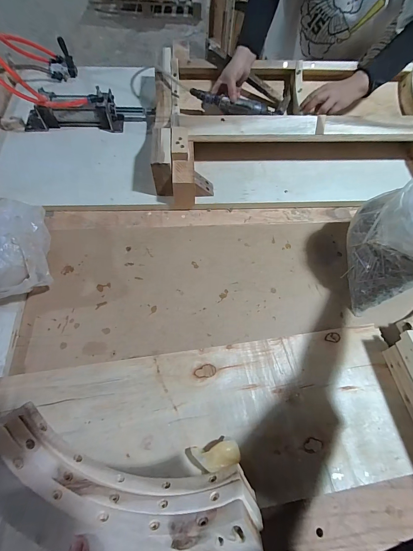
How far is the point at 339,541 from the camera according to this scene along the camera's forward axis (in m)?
0.358

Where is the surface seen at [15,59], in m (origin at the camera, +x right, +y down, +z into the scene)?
(-0.568, -0.645, 0.769)

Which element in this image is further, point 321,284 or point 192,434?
point 321,284

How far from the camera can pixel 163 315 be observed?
1.734 feet

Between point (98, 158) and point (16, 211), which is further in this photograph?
point (98, 158)

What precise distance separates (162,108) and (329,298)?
628 mm

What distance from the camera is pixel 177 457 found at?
0.397 m

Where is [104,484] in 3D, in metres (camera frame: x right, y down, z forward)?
(-0.109, 0.222, 0.274)

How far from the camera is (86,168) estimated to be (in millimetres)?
652

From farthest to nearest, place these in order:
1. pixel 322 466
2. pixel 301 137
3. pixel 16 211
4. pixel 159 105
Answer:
1. pixel 159 105
2. pixel 301 137
3. pixel 16 211
4. pixel 322 466

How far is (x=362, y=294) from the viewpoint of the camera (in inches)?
20.63

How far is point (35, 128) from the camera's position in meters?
0.703

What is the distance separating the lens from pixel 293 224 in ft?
2.098

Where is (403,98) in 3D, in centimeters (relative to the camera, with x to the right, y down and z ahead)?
(59.0, -53.2, 77.4)

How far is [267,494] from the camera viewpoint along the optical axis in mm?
374

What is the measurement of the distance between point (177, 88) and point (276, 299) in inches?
24.57

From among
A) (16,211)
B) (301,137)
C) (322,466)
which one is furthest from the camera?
(301,137)

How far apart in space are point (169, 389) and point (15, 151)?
2.320ft

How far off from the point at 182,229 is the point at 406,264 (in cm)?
45.7

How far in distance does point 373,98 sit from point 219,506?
103.3 centimetres

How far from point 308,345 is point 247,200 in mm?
364

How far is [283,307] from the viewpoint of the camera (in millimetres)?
547
